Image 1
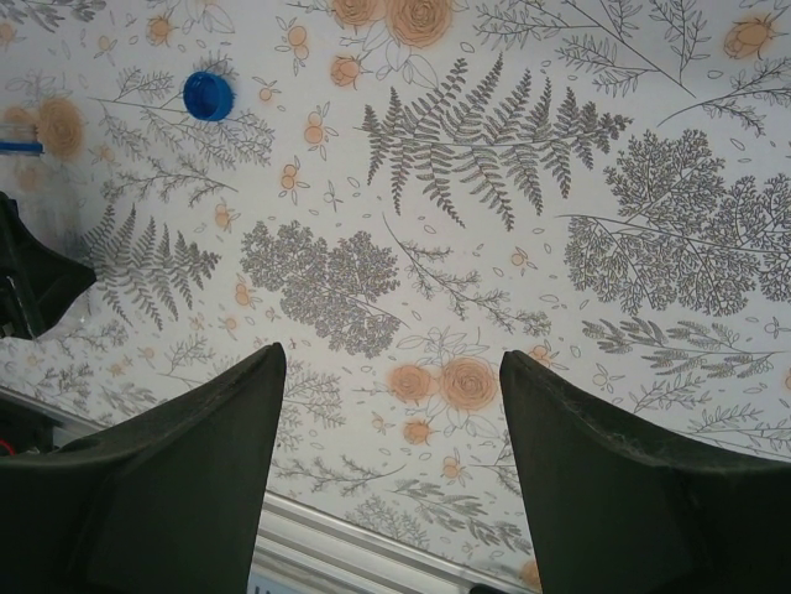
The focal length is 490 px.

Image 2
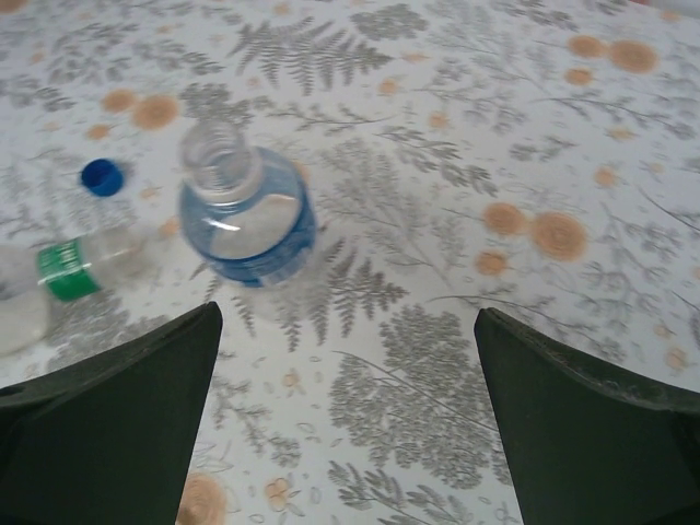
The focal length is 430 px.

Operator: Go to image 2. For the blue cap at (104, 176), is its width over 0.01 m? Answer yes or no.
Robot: Yes
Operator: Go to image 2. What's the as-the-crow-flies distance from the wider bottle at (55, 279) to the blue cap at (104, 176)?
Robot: Roughly 0.113 m.
